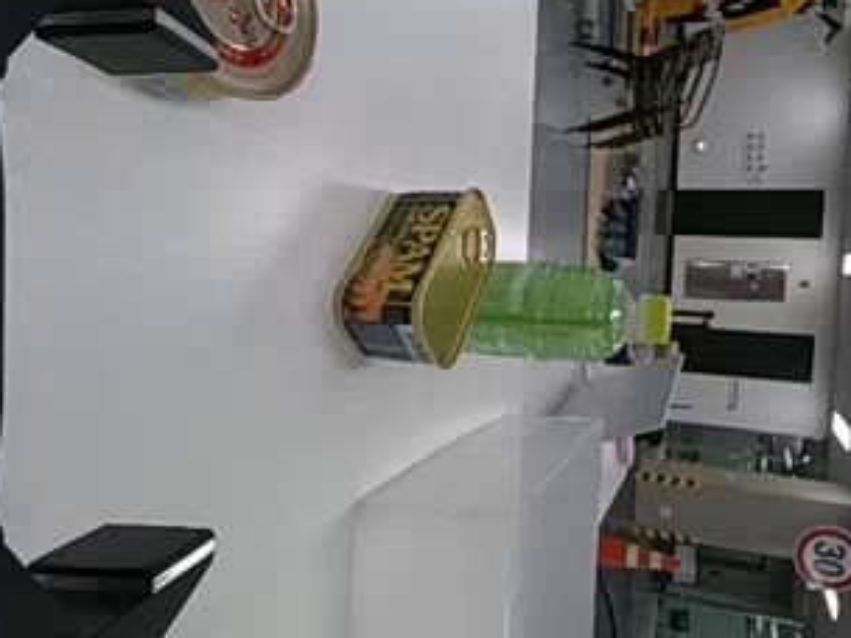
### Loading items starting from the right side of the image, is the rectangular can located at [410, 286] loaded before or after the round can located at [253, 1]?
Before

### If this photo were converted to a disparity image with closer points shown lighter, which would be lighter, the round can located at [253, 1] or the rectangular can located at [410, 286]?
The round can

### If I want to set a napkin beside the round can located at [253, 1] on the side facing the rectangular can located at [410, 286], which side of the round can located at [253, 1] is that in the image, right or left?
Right

